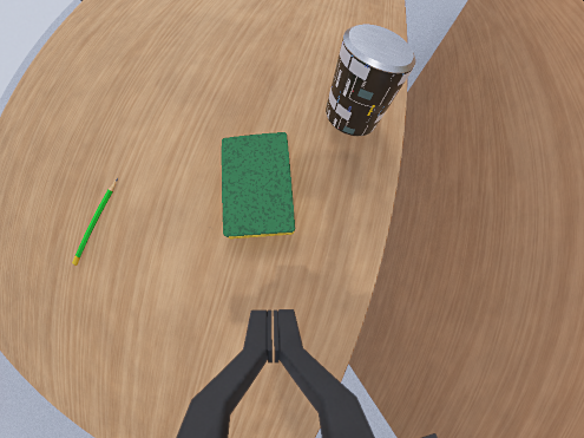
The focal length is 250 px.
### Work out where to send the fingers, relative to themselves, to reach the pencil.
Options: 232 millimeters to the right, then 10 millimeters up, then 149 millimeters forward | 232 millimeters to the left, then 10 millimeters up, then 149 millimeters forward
232 millimeters to the left, then 10 millimeters up, then 149 millimeters forward

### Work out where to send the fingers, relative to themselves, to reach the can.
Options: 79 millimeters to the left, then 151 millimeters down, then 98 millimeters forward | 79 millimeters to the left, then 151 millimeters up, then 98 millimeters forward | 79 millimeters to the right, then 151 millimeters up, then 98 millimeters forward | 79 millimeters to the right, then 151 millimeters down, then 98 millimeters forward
79 millimeters to the right, then 151 millimeters up, then 98 millimeters forward

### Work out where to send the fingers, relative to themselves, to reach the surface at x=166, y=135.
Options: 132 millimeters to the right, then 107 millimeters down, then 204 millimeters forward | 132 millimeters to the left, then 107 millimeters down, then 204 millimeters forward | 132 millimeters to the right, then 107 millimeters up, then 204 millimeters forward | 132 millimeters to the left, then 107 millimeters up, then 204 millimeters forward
132 millimeters to the left, then 107 millimeters up, then 204 millimeters forward

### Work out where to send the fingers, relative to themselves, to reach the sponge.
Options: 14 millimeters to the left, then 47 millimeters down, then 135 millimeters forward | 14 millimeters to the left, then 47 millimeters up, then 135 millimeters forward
14 millimeters to the left, then 47 millimeters up, then 135 millimeters forward

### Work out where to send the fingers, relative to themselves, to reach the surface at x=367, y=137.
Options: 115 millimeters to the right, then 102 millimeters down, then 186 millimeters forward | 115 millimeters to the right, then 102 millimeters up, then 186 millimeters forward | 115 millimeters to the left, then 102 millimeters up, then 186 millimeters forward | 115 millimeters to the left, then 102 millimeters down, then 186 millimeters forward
115 millimeters to the right, then 102 millimeters up, then 186 millimeters forward

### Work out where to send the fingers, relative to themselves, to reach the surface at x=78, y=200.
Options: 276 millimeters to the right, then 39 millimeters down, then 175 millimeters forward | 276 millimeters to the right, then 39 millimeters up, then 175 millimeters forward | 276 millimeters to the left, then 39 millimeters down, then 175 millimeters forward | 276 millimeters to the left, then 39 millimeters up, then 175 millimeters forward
276 millimeters to the left, then 39 millimeters up, then 175 millimeters forward

